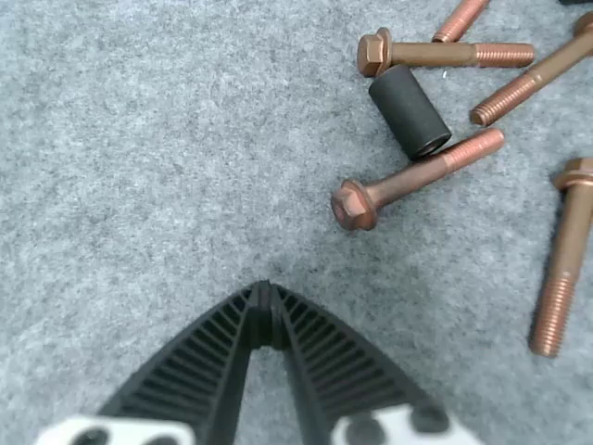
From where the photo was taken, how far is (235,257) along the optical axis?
0.157 meters

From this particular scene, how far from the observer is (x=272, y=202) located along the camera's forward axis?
0.537ft

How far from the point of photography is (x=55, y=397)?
141mm

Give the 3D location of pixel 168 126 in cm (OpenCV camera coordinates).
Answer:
(-5.2, -3.9, 17.1)

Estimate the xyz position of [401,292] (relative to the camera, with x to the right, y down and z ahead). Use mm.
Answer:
(39, 26, 155)

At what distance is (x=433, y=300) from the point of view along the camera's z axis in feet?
0.507

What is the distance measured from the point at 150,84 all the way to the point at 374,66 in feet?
0.306

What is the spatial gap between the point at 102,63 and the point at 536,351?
0.203 metres

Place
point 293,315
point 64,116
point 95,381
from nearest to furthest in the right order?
point 293,315, point 95,381, point 64,116

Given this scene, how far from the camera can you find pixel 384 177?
0.168 m

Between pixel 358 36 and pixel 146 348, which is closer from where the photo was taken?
pixel 146 348

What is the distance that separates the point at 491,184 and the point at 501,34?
7.3 cm

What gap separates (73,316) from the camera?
0.150 metres

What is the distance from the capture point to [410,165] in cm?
16.1

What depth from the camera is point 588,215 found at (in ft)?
0.505

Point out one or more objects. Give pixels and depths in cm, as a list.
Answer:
- sleeve (410, 111): 15.9 cm
- bolt (417, 171): 15.8 cm

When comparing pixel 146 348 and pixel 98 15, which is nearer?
pixel 146 348

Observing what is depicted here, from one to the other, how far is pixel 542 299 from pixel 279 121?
0.121m
